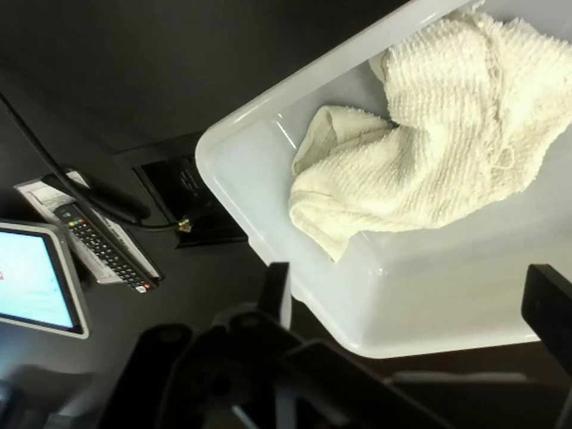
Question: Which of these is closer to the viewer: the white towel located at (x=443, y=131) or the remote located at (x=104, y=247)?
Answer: The white towel

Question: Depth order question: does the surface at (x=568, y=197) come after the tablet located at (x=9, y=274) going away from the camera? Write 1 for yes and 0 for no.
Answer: 0

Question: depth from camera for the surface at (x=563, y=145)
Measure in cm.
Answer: 32 cm

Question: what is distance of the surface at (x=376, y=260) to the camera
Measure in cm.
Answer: 48 cm

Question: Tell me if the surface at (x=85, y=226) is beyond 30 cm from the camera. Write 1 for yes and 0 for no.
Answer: 1

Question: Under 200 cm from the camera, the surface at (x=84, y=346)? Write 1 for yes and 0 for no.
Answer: 1

